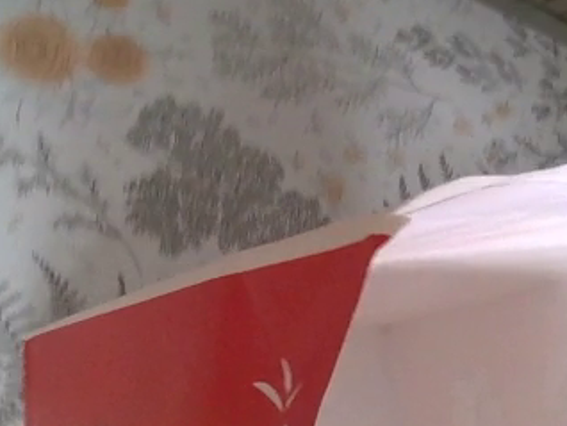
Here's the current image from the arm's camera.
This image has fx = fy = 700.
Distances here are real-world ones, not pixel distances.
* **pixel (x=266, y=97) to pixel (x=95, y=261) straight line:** 14 cm
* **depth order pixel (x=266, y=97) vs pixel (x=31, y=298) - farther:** Pixel (x=266, y=97)
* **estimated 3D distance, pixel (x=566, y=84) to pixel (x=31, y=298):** 41 cm
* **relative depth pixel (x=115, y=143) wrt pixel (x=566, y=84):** -15 cm
